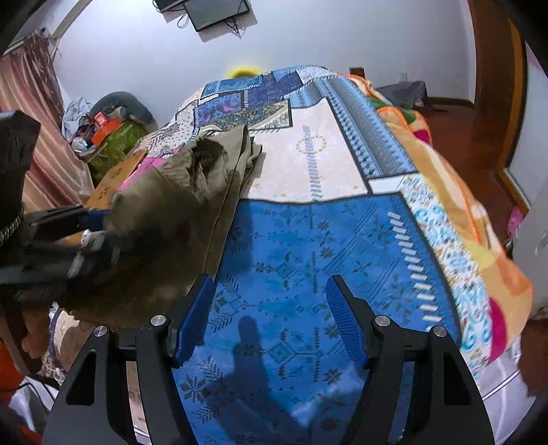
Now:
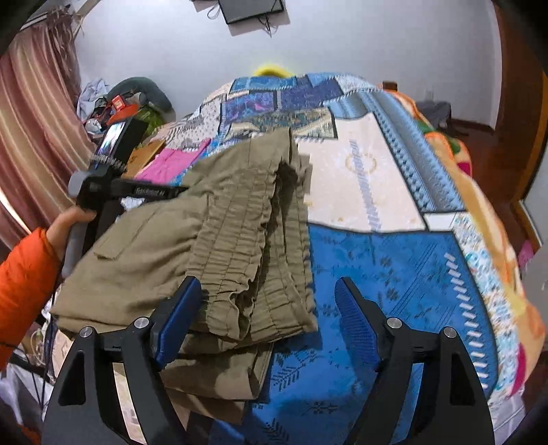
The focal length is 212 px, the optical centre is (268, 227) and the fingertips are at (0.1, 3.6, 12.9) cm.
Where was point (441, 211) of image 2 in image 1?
[388, 175]
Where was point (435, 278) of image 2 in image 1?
[376, 235]
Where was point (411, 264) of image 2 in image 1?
[350, 225]
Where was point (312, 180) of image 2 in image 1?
[264, 166]
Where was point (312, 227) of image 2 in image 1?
[254, 203]
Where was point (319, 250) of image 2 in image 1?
[258, 221]
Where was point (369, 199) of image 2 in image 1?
[315, 174]
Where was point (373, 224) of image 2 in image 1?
[315, 195]
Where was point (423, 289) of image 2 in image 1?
[361, 246]
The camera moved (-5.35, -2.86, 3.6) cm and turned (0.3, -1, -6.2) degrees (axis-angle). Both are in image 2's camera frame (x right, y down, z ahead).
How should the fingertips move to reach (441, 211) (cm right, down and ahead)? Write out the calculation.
Match in image 1: (388, 175)
Lens distortion: too large to triangulate
Depth by eye ≈ 20.5 cm
Right of the camera ≈ 22.4 cm
Down from the camera ≈ -2.0 cm
Offset = (right, down, depth) - fingertips = (22.4, -2.0, 20.5) - (0.1, 3.6, 12.9) = (22.3, -5.6, 7.6) cm
Would the fingertips close on that exact spot? no
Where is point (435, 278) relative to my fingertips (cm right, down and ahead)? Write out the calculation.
Match in image 1: (376, 235)
Lens distortion: too large to triangulate
Depth by eye ≈ 15.5 cm
Right of the camera ≈ 16.4 cm
Down from the camera ≈ 5.1 cm
Offset = (right, down, depth) - fingertips = (16.4, 5.1, 15.5) - (0.1, 3.6, 12.9) = (16.3, 1.5, 2.6) cm
Would the fingertips close on that exact spot? no
